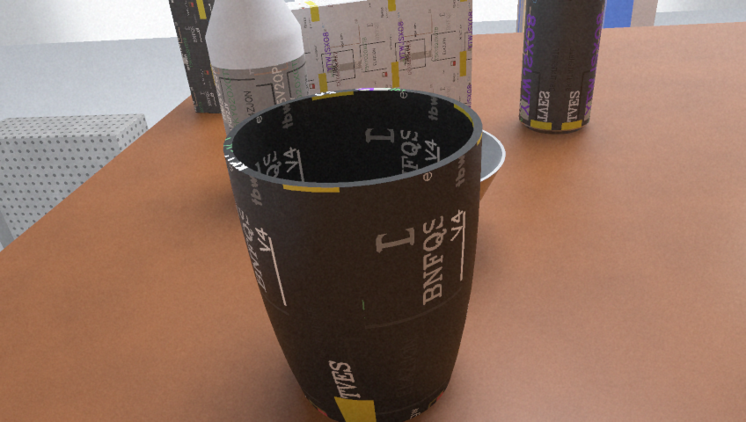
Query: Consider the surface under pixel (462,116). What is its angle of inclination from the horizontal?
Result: 89 degrees.
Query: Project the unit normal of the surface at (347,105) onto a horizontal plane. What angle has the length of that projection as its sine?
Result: 90 degrees.
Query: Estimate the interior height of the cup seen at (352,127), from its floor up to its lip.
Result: 9.9 centimetres.
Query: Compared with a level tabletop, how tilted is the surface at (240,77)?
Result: 90 degrees.
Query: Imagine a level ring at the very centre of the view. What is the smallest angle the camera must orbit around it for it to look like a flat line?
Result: 30 degrees.
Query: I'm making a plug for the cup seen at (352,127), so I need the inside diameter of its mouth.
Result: 7.6 centimetres.
